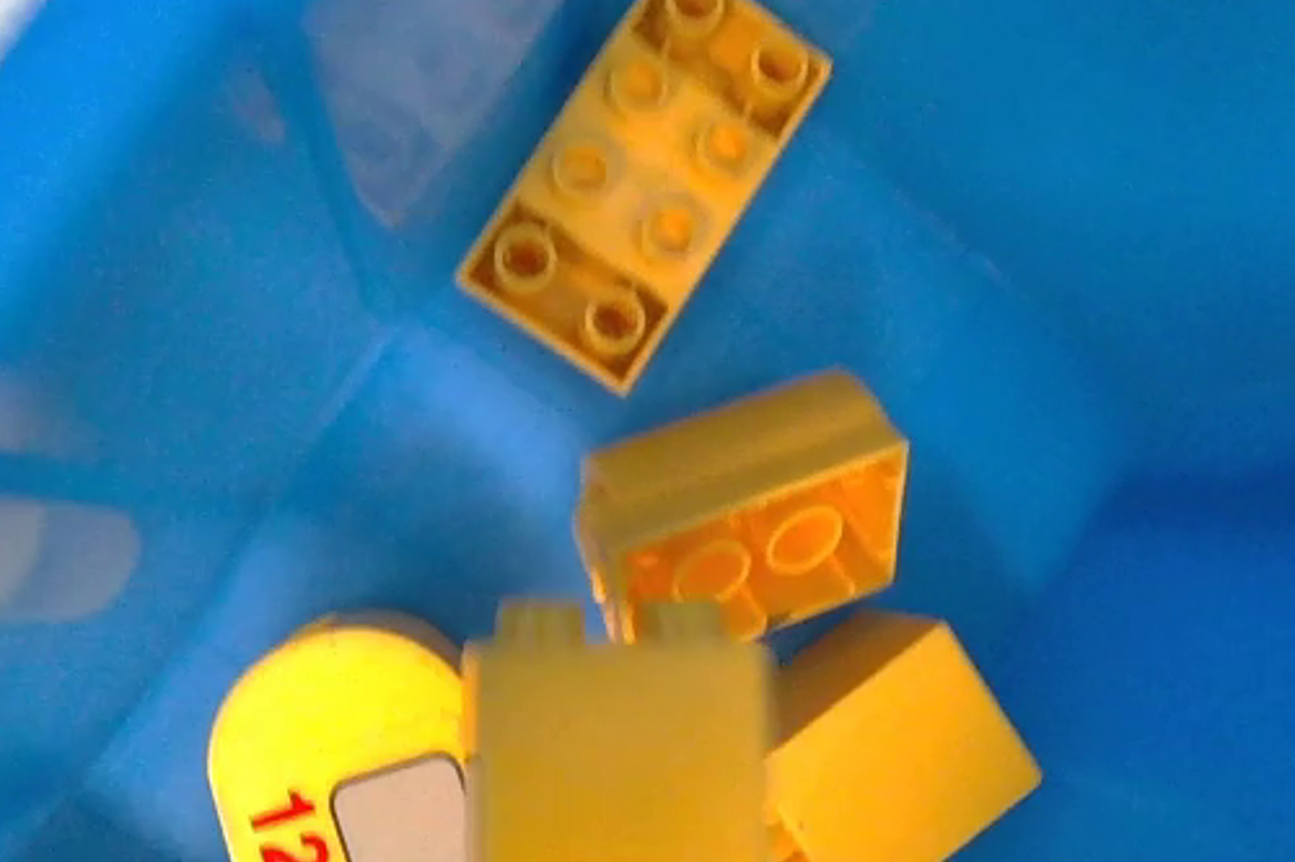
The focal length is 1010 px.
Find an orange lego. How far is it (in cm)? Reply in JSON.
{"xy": [630, 195], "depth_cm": 15.7}
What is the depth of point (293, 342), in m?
0.123
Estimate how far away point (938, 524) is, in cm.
18.8
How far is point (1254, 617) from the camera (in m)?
0.152
